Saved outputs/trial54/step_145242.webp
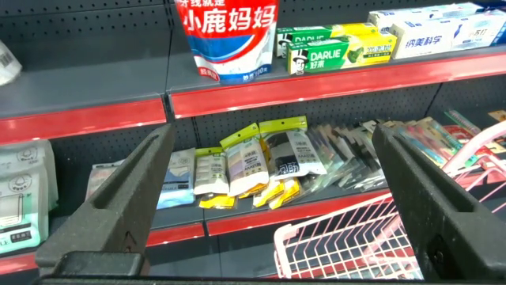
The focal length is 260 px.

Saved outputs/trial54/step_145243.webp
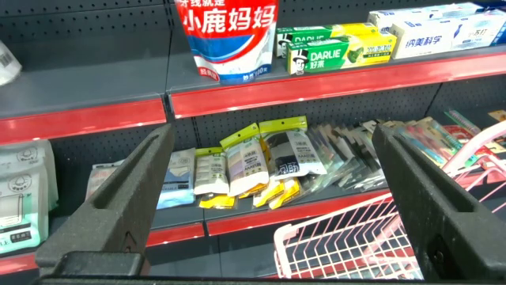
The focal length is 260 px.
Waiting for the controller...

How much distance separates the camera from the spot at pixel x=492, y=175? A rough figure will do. Roughly 98 centimeters.
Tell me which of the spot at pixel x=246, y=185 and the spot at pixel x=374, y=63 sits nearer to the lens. Going with the spot at pixel x=374, y=63.
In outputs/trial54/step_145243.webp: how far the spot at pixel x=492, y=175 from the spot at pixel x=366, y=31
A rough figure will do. It's about 93 centimeters.
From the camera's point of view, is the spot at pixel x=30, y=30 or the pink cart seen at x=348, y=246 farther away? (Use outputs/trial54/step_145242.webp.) The pink cart seen at x=348, y=246 is further.
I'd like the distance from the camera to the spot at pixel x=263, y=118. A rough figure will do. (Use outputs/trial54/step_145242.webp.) Approximately 90 centimeters.
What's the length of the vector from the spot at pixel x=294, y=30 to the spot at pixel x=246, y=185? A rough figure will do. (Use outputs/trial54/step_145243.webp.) Straight line: 43 centimeters.
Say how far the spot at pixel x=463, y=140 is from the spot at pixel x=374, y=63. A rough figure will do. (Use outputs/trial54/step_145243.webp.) About 82 centimeters apart.
